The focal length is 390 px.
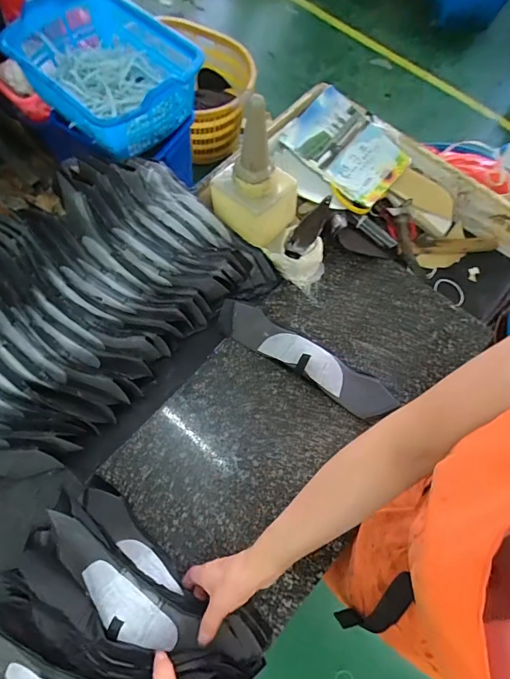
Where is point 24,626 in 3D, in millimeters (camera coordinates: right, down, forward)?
(-276, 344, 425)

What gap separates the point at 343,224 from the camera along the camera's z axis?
71.0 cm

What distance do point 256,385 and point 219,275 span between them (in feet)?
0.64

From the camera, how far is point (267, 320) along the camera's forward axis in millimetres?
668

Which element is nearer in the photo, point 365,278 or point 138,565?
point 138,565

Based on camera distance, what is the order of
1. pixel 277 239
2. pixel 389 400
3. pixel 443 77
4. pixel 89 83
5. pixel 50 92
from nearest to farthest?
pixel 389 400 < pixel 277 239 < pixel 50 92 < pixel 89 83 < pixel 443 77

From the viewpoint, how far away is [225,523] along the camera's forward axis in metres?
0.55

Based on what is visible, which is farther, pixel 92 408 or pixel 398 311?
pixel 398 311

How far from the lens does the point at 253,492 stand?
1.854 feet

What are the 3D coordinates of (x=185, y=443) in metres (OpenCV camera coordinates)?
(-0.109, 0.164, 0.586)

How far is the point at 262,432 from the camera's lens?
600 millimetres

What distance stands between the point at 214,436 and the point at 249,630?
260 mm

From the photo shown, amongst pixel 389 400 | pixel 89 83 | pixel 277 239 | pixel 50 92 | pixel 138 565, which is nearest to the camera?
pixel 138 565

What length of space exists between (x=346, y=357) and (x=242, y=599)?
39.2cm

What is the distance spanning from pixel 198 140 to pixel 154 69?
1.255 ft

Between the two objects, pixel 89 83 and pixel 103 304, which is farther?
pixel 89 83

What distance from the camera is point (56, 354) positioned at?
0.52 m

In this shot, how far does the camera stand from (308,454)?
59.1 cm

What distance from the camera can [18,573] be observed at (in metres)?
0.43

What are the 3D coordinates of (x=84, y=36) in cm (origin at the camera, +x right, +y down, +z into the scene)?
(-56.1, -98.6, 131.9)

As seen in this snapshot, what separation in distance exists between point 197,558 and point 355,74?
1884 millimetres

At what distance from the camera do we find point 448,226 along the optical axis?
754 mm

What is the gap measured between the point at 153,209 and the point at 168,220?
0.092 feet
